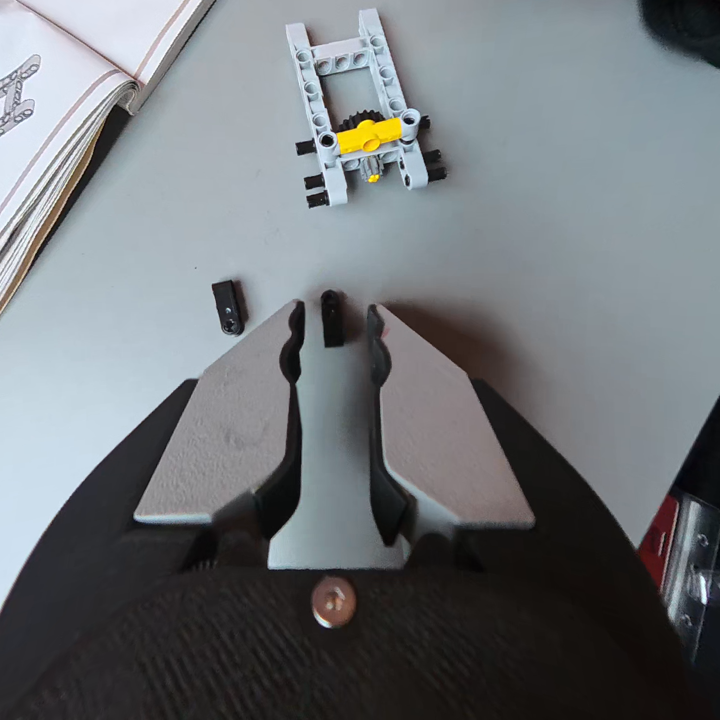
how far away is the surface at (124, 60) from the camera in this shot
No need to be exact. 15 centimetres
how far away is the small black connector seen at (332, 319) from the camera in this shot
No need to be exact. 15 centimetres
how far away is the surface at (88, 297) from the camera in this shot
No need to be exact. 15 centimetres
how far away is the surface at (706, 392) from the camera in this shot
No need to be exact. 17 centimetres
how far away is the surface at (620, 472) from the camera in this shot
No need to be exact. 17 centimetres
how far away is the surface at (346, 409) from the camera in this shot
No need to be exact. 16 centimetres
